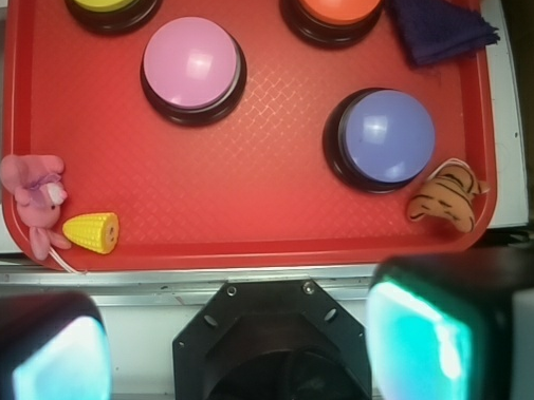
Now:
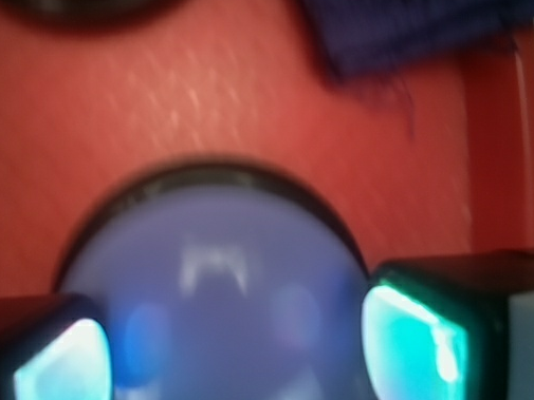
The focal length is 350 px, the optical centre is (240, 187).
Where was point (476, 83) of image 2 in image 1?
[464, 68]
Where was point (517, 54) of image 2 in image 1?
[477, 58]
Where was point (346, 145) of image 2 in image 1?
[417, 89]
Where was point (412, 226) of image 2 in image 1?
[441, 119]
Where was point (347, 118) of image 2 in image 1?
[417, 80]
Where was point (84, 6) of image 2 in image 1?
[336, 41]
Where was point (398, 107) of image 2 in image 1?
[435, 76]
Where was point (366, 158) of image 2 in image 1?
[424, 94]
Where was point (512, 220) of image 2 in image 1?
[477, 115]
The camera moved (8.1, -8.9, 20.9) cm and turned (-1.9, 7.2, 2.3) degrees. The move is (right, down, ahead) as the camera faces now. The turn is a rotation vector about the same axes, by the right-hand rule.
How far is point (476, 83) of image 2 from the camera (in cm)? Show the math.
In image 1: (464, 68)
Lens distortion: too large to triangulate
Estimated depth ~ 10.5 cm
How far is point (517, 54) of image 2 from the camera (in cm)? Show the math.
In image 1: (477, 58)
Lens distortion: too large to triangulate
Estimated depth ~ 9.4 cm
